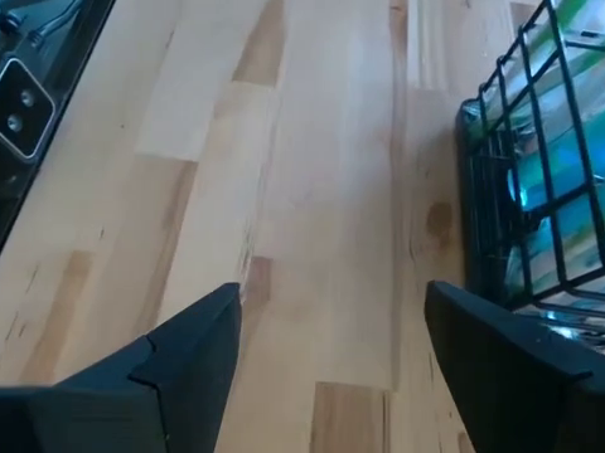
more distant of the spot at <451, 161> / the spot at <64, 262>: the spot at <451, 161>
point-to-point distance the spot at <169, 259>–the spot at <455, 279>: 0.17 m
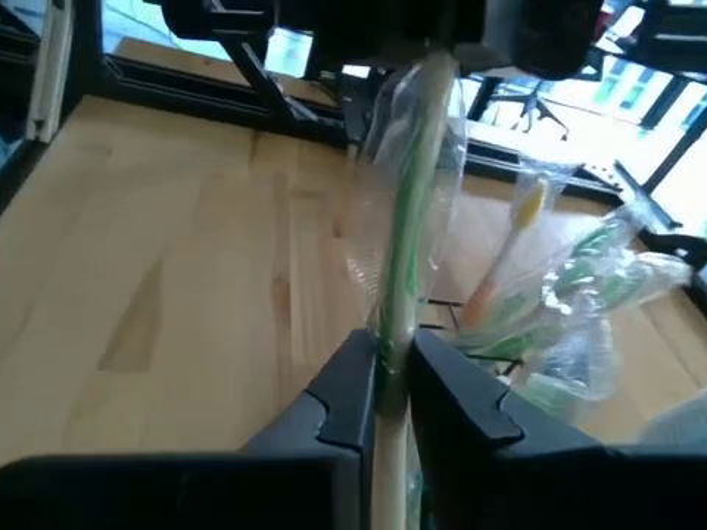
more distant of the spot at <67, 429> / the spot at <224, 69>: the spot at <224, 69>
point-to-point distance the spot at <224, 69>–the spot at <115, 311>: 0.41 m
